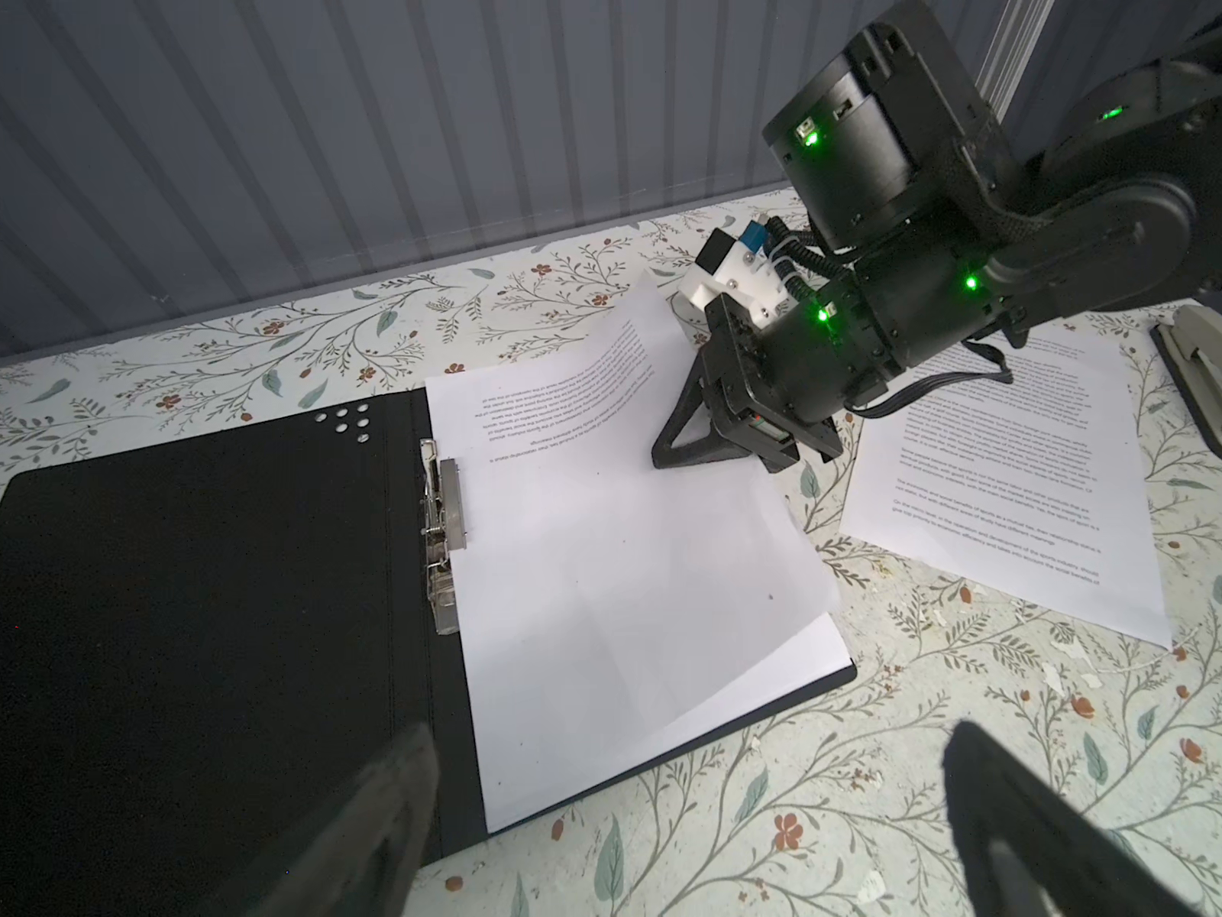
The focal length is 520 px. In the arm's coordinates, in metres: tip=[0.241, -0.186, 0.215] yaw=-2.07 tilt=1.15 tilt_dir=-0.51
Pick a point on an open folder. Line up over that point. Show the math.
Open folder: pixel (192, 596)
Going straight down, the gripper lands at: (672, 852)
Offset right in the picture ~ -0.292 m
Offset up in the picture ~ 0.120 m
Picture right, in the arm's axes = (cos(yaw), sin(yaw)) = (cos(-2.07), sin(-2.07)) = (-0.479, -0.878)
Picture up, in the arm's axes = (-sin(yaw), cos(yaw)) = (0.878, -0.479)
Move = offset right * picture right + offset up * picture up = -0.292 * (-0.479, -0.878) + 0.120 * (0.878, -0.479) = (0.245, 0.199) m
Goal = tip + move = (0.241, -0.186) + (0.245, 0.199) = (0.486, 0.013) m
Distance to move = sqrt(0.245**2 + 0.199**2) = 0.316 m
Lined up to begin with (within 0.02 m)? 0.316 >= 0.02, so no
